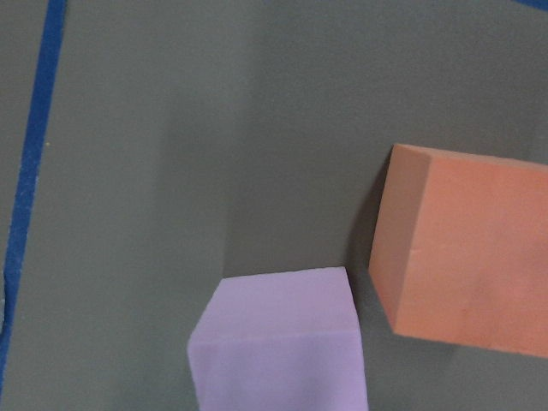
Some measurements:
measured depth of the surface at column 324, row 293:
0.169 metres
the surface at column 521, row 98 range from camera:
0.171 metres
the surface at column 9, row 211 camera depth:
0.203 metres
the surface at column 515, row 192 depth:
0.122 metres
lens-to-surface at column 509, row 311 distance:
0.129 metres
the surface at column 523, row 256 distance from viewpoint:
0.125 metres
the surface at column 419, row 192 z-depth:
0.129 metres
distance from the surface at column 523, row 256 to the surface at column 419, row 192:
0.038 metres
